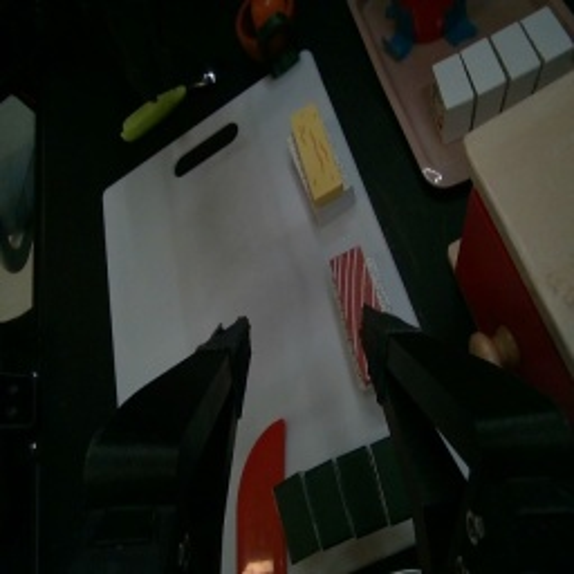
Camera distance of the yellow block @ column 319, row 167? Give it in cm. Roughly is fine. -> The camera is 29 centimetres from the yellow block @ column 319, row 167.
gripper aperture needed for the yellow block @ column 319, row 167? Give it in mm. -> Best guess: 25 millimetres.
